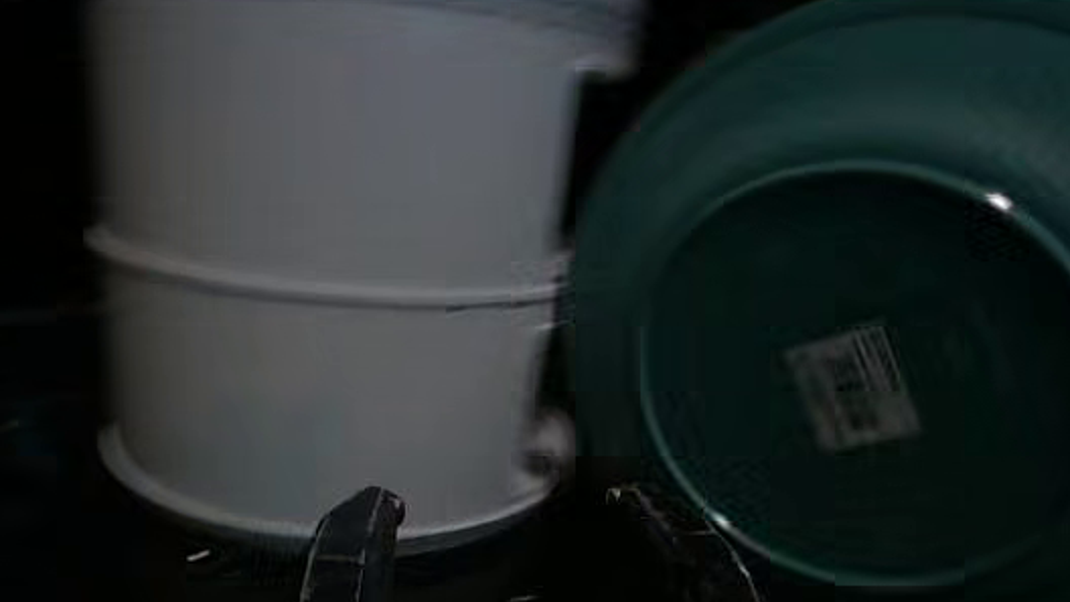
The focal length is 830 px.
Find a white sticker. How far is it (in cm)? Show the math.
Position in the image: (856, 386)
Endpoints: (831, 335), (871, 445)
Span in the image = √((871 - 831)² + (445 - 335)²) = 117 px
Physical span ≈ 3.6 cm
Depth = focal length · physical span / span in the image = 830 · 3.6 / 117 = 25.5 cm
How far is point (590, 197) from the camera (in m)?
0.321
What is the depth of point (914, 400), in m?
0.247
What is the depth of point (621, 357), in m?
0.311
